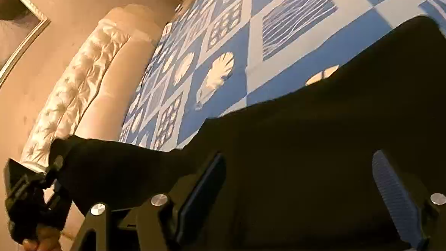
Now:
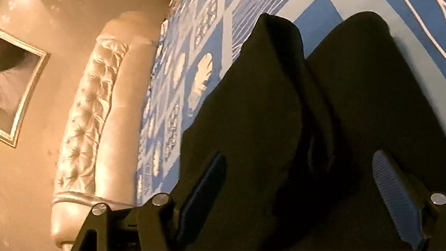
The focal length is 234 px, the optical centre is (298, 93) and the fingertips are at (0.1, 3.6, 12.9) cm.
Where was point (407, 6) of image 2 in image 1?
out of view
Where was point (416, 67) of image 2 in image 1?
out of view
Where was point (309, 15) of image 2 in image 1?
[357, 25]
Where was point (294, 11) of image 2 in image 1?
[341, 21]
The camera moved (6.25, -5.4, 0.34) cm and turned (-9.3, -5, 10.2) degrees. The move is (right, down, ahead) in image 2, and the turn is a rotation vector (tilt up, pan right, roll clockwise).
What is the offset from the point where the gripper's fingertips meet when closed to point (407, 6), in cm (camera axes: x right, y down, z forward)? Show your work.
Match in image 1: out of view, so can't triangulate
Depth ≈ 15.1 cm
Right of the camera ≈ 8.1 cm
Down from the camera ≈ -6.5 cm
Offset = (right, down, depth) - fingertips = (8.1, -6.5, 15.1) - (0.1, 3.6, 12.9) = (8.0, -10.1, 2.2) cm
Between the fingers? no
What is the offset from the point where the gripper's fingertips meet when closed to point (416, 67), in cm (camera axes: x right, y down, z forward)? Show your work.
Match in image 1: out of view, so can't triangulate
Depth ≈ 13.7 cm
Right of the camera ≈ 7.6 cm
Down from the camera ≈ -1.7 cm
Offset = (right, down, depth) - fingertips = (7.6, -1.7, 13.7) - (0.1, 3.6, 12.9) = (7.5, -5.3, 0.8) cm
Between the fingers? no
